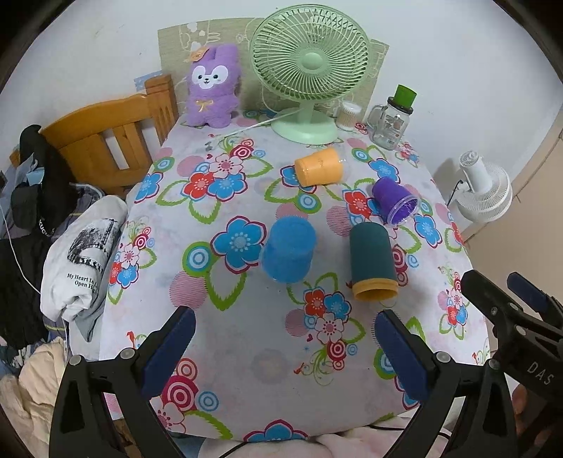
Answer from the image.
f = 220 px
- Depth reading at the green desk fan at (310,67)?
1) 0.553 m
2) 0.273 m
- 2
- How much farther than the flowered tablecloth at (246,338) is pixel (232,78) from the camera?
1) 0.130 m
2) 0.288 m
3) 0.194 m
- 1
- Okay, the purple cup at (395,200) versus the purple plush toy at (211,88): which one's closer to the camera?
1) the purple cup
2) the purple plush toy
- 1
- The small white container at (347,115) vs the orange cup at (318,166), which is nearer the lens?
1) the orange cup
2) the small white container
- 1
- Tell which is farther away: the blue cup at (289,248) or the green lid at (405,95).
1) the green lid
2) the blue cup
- 1
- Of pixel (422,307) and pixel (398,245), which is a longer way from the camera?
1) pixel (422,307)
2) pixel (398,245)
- 2
